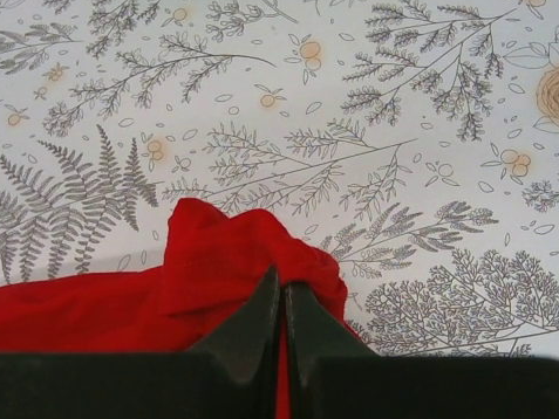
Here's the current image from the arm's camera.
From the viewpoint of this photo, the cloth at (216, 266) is 0.153 meters away.
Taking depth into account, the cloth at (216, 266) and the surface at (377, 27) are 0.207 meters apart.
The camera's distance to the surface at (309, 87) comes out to 0.288 meters.
